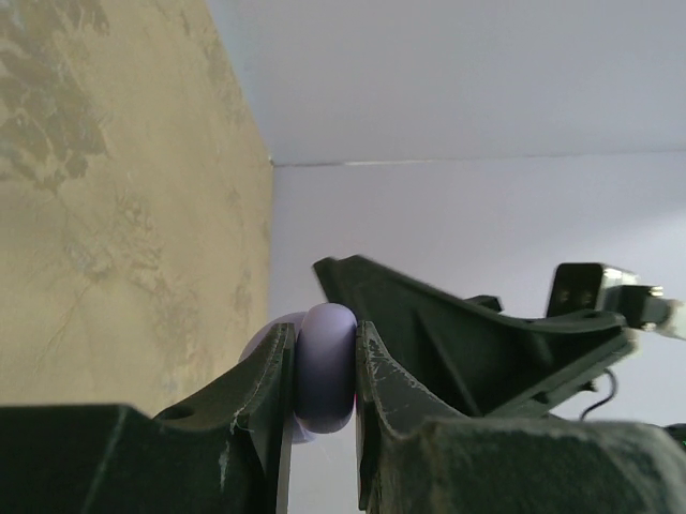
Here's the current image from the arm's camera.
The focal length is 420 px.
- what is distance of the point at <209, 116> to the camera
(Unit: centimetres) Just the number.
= 47.5
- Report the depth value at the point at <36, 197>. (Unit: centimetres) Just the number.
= 21.7
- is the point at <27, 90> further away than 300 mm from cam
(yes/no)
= no
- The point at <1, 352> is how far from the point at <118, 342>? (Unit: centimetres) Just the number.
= 9.3
